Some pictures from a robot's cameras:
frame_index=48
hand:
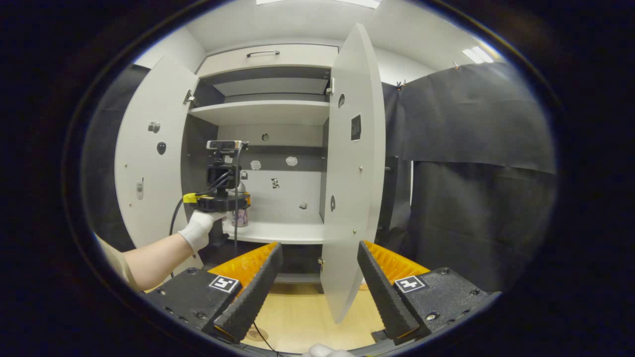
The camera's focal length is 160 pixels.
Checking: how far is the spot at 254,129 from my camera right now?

584 millimeters.

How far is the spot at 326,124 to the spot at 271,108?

208 millimeters.

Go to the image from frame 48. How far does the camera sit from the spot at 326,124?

534 millimeters.

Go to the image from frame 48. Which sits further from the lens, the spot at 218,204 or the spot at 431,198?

The spot at 431,198.

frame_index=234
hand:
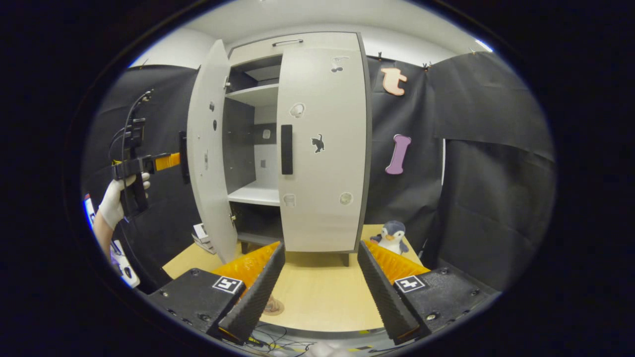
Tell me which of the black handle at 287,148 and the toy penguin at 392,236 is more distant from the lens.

The toy penguin.

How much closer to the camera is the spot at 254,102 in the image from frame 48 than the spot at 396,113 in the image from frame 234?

451 millimeters.

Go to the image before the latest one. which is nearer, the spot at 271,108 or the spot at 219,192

The spot at 219,192.

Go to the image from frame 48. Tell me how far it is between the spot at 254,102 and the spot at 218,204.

328 millimeters.

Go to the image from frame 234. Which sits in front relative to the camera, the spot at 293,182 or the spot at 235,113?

The spot at 293,182.

